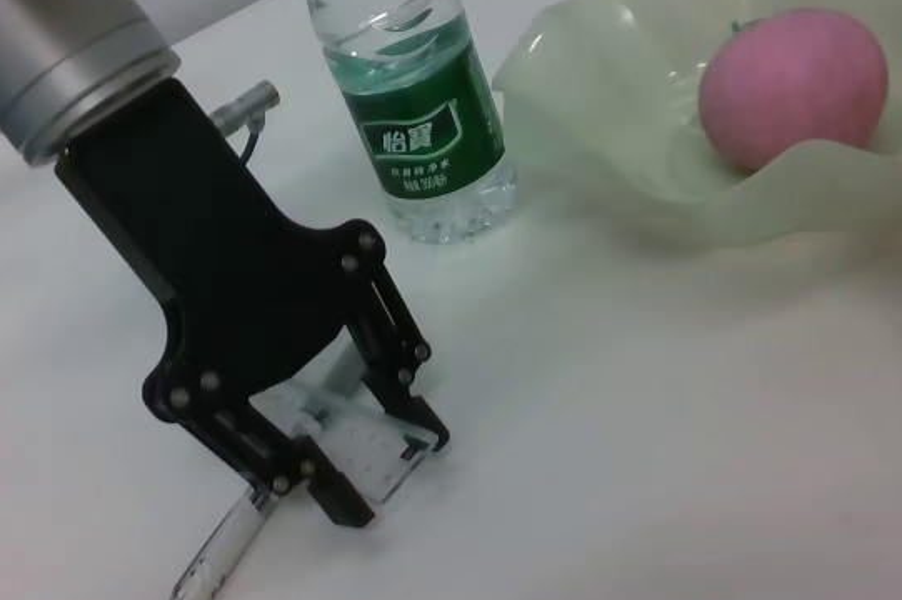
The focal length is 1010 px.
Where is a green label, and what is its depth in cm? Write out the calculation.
Location: (432, 137)
Opposite edges: (369, 154), (493, 105)
Apparent size = sqrt((493 - 369)^2 + (154 - 105)^2) = 133 px
Real size ≈ 5.5 cm
Depth = focal length * real size / apparent size = 1010 * 5.5 / 133 = 41.8 cm
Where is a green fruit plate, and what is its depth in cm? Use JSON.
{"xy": [599, 82], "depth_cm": 45.9}
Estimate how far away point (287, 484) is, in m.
0.29
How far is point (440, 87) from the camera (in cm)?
39.8
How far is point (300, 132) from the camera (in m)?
0.59
